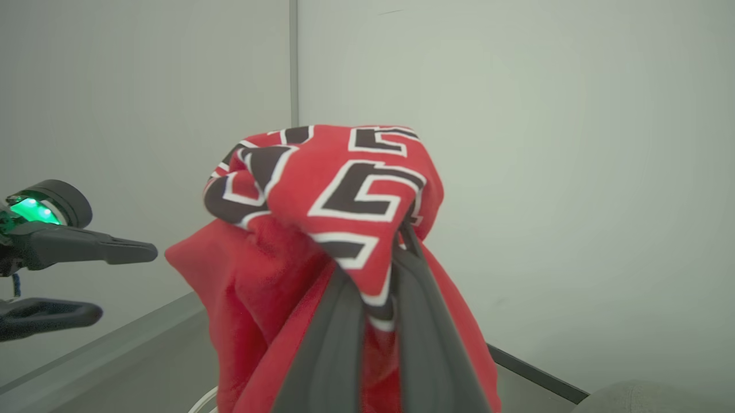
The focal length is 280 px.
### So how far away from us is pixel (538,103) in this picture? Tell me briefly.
55.7 centimetres, roughly.

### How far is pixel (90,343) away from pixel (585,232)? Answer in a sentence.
It's about 112.3 centimetres.

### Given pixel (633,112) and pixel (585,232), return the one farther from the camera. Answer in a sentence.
It would be pixel (585,232).

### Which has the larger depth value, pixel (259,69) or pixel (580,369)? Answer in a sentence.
It's pixel (259,69).

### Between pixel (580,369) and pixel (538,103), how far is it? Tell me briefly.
~60.7 centimetres

